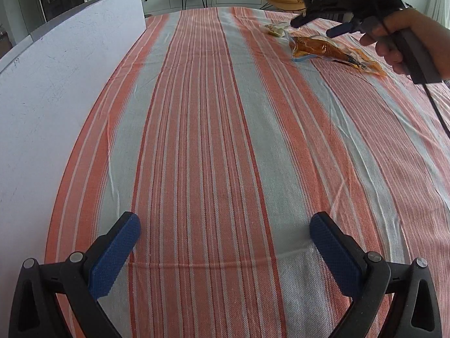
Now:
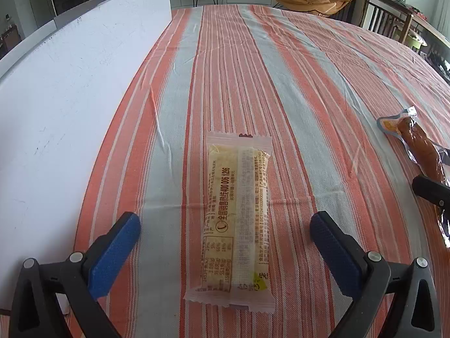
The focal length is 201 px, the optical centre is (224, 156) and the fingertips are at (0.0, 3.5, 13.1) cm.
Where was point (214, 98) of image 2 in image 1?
[170, 130]
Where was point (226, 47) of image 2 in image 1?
[195, 60]
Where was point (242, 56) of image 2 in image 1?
[210, 71]
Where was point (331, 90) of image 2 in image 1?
[314, 108]
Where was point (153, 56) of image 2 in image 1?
[118, 75]
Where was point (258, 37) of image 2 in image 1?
[234, 45]
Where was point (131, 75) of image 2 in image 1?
[91, 102]
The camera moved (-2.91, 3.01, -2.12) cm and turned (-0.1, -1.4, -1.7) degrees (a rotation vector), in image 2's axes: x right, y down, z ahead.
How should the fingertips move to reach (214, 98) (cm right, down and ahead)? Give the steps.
Same point in image 1: (170, 130)
Lens distortion: small
With the camera's turn undone = (170, 130) rotated by (0.1, 1.4, 1.7) degrees = (176, 128)
Parallax in x = 176 - 214 = -38 px
Pixels from centre = 176 - 224 = -48 px
Depth = (focal length × move right - pixels from centre × move ahead) / parallax = (201 × (-2.91) - (-48) × (-2.12)) / (-38) = (-584.91 - 101.76) / (-38) = -686.67 / (-38) = 18.1 cm
Right of the camera ≈ -0.9 cm
Down from the camera ≈ -5.4 cm
From the fingertips = (right, down, depth) - fingertips = (-0.9, -5.4, 18.1) - (0.0, 3.5, 13.1) = (-0.9, -8.9, 5.0) cm
Between the fingers? no
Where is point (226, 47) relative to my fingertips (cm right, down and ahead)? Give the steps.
Same point in image 1: (195, 60)
Lens distortion: too large to triangulate
Depth ≈ 24.2 cm
Right of the camera ≈ 0.3 cm
Down from the camera ≈ -14.6 cm
From the fingertips = (right, down, depth) - fingertips = (0.3, -14.6, 24.2) - (0.0, 3.5, 13.1) = (0.3, -18.1, 11.1) cm
Between the fingers? no
